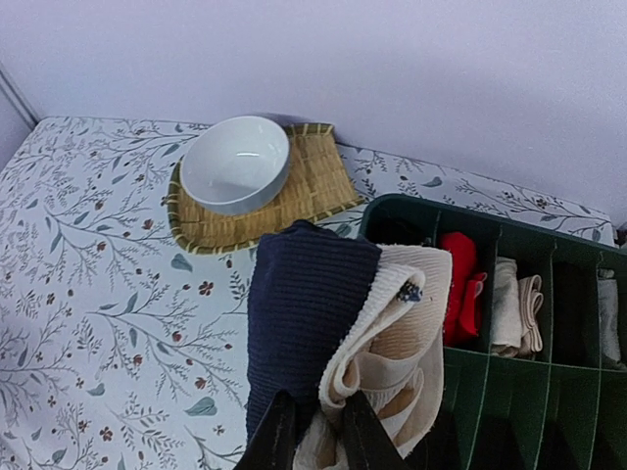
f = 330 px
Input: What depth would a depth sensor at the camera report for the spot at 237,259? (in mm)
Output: 354 mm.
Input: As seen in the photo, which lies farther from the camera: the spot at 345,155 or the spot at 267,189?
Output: The spot at 345,155.
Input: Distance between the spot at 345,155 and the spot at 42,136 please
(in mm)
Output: 639 mm.
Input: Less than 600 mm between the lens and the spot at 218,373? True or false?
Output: True.
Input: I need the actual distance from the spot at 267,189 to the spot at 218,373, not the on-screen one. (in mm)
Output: 185 mm.
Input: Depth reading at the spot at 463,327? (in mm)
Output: 250 mm.
